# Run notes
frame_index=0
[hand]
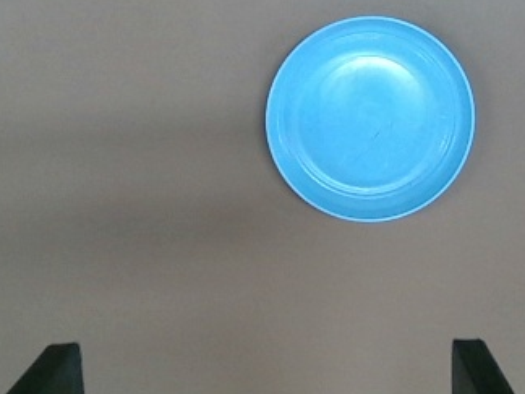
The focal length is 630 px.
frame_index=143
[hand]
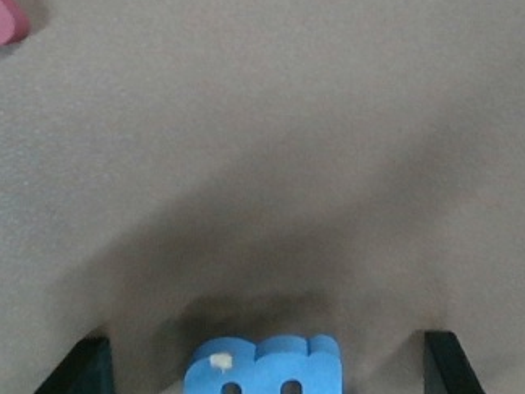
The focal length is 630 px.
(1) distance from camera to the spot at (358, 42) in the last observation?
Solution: ~132 mm.
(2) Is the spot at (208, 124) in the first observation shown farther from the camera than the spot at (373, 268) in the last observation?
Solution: Yes.
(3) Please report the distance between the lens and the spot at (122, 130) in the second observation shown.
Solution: ~140 mm.
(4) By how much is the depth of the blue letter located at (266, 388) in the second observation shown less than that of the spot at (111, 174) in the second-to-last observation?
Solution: 497 mm.
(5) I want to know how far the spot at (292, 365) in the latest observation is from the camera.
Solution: ~149 mm.
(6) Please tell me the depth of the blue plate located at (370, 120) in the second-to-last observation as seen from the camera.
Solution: ~604 mm.
